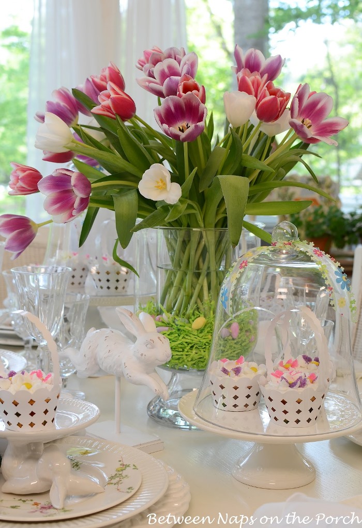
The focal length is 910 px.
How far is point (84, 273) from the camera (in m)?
1.73
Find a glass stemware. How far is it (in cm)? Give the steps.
Pixel: (43, 303)
Endpoints: (41, 265), (46, 372)
Apparent size = sqrt((46 - 41)^2 + (372 - 265)^2) = 107 px
Physical size: about 15.4 cm
Depth = focal length * physical size / apparent size = 910 * 15.4 / 107 = 131.0 cm
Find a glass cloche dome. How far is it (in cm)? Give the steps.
Pixel: (282, 345)
Endpoints: (273, 435), (292, 224)
Apparent size = sqrt((292 - 273)^2 + (435 - 224)^2) = 212 px
Physical size: about 27.6 cm
Depth = focal length * physical size / apparent size = 910 * 27.6 / 212 = 118.5 cm
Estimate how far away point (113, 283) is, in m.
1.64
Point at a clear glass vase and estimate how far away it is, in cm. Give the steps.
Pixel: (184, 300)
Endpoints: (171, 425), (192, 229)
Apparent size = sqrt((192 - 171)^2 + (425 - 229)^2) = 197 px
Physical size: about 27.9 cm
Depth = focal length * physical size / apparent size = 910 * 27.9 / 197 = 128.9 cm
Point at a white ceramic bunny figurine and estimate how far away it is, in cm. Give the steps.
Pixel: (125, 353)
Endpoints: (65, 350), (170, 355)
Apparent size = sqrt((170 - 65)^2 + (355 - 350)^2) = 105 px
Physical size: about 13.3 cm
Depth = focal length * physical size / apparent size = 910 * 13.3 / 105 = 115.3 cm
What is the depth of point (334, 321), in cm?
119.5
